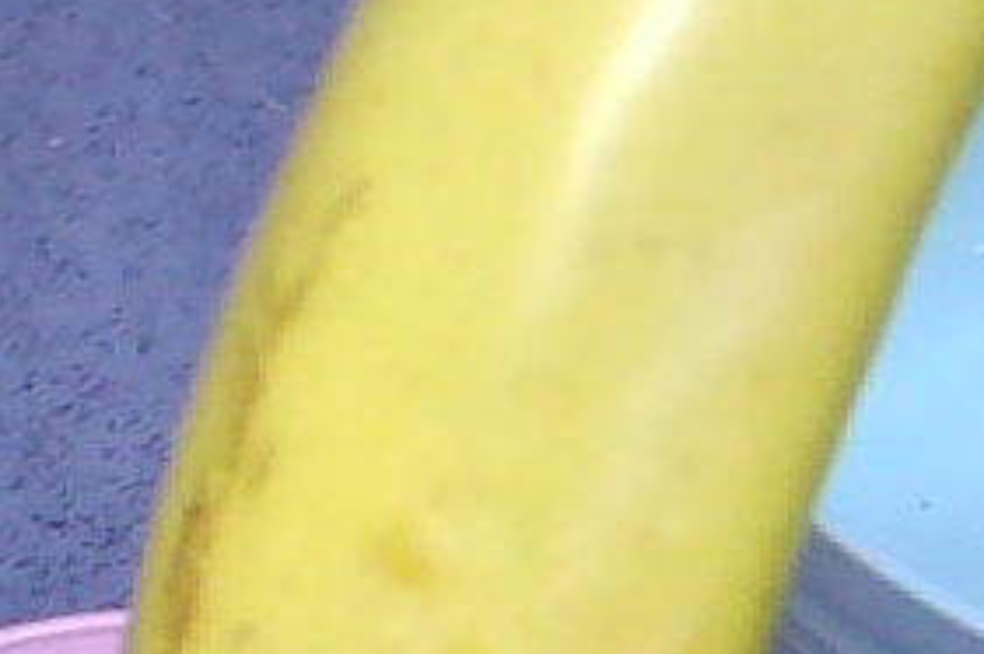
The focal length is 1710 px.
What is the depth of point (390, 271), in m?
0.093
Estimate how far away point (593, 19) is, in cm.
9.2
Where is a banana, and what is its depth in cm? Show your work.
Pixel: (681, 26)
Endpoints: (187, 431), (780, 599)
Size in the image = √((780 - 187)² + (599 - 431)²) = 616 px
Real size ≈ 3.5 cm
Distance = focal length · real size / size in the image = 1710 · 3.5 / 616 = 9.7 cm
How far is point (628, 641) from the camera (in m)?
0.092
